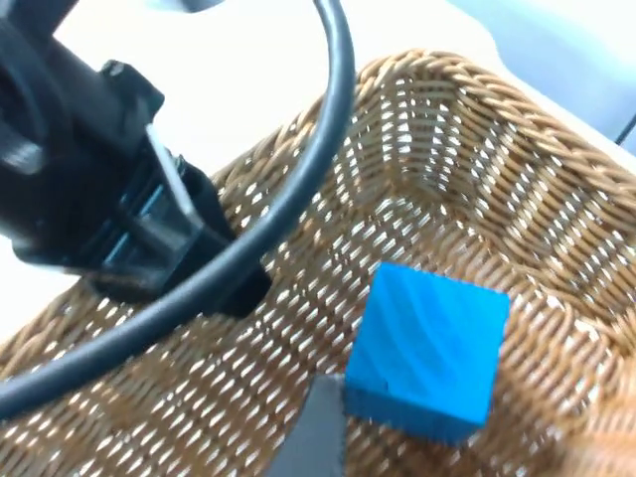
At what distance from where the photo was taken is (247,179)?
9.65 inches

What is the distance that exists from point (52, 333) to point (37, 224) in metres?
0.063

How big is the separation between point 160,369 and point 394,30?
381mm

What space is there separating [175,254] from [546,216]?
178 millimetres

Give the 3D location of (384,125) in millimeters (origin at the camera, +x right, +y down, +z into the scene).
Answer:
(32, -62, 287)

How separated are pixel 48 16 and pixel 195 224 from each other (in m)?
0.064

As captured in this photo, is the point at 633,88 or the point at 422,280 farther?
the point at 633,88

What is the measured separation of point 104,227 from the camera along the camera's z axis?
0.606ft

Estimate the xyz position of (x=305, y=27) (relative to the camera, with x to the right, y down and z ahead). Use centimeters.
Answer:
(-1.0, -19.8, 52.8)

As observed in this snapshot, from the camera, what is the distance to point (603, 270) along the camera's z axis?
0.885ft

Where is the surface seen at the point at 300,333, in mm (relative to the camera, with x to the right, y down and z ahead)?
(-8, 38, 296)

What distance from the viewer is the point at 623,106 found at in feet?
1.760

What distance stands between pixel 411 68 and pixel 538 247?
10.4 cm

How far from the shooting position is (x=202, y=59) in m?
0.503

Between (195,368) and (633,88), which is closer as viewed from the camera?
(195,368)

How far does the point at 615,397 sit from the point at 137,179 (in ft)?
0.732

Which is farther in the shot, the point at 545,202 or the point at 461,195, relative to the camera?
the point at 461,195

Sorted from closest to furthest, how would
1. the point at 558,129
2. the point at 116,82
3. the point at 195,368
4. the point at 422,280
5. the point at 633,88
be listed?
the point at 116,82 < the point at 422,280 < the point at 558,129 < the point at 195,368 < the point at 633,88

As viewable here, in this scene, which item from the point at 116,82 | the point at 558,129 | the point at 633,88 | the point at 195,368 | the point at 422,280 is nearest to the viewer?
the point at 116,82

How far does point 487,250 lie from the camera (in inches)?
12.11

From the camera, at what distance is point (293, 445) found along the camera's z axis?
88mm

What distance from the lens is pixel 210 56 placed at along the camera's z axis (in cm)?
50.5

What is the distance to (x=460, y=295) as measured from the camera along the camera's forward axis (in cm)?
21.9
